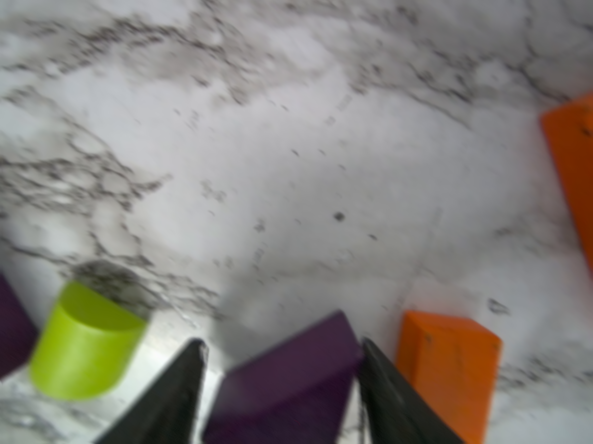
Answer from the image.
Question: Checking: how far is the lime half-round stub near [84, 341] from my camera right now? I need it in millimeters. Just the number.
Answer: 85

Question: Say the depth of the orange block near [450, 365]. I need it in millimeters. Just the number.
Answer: 92

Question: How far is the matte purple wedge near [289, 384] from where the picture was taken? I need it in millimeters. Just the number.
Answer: 84

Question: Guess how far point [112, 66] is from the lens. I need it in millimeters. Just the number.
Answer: 92

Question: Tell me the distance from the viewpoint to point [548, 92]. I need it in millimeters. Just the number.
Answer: 98

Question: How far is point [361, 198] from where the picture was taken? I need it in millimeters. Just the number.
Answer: 99

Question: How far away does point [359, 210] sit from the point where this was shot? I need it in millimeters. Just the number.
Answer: 99

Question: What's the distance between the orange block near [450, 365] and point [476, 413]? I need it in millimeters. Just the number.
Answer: 19

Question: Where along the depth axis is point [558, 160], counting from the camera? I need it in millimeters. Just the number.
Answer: 98

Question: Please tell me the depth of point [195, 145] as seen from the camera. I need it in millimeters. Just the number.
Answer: 95

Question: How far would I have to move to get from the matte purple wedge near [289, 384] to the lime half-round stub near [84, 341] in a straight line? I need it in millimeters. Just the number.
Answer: 74

